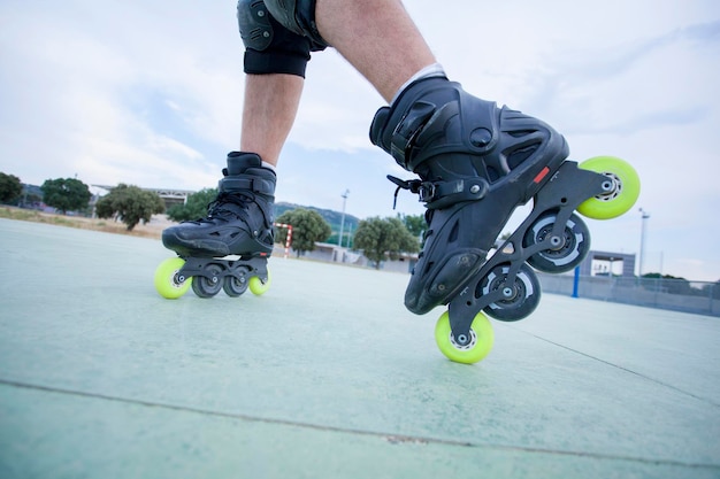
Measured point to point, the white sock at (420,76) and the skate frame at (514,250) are twenty-three centimetres apart.
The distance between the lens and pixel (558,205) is fifty-one centimetres.
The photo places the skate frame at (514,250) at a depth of fifty-one centimetres.
